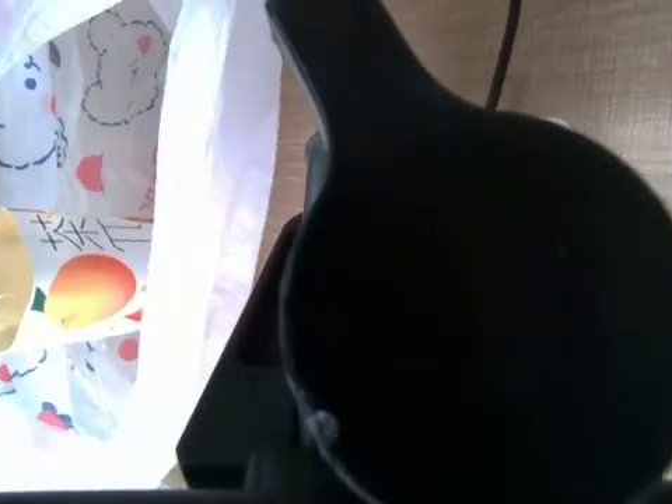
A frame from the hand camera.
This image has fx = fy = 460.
Pixel (563,32) and pixel (52,91) differ in depth, and the closer of them is pixel (563,32).
Measured from the camera, pixel (18,388) is 27.1 centimeters away.
The scene depth at pixel (147,361) is 22.0 centimeters.
distance from pixel (52,91) to pixel (45,107) is roughly 1.0 centimeters
Pixel (9,277) appears at a camera distance of 19.8 centimeters.
The depth of pixel (45,107) exceeds that of pixel (548,55) by 5.1 centimeters.
The vector from pixel (18,388) to pixel (147,361) has a length of 11.3 centimeters.
